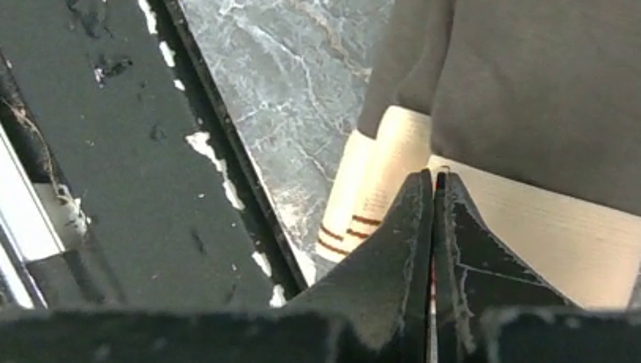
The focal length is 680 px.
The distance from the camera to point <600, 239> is 17.4 centimetres.
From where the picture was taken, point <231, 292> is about 20.1 centimetres away.
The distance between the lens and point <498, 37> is 16.9 centimetres.
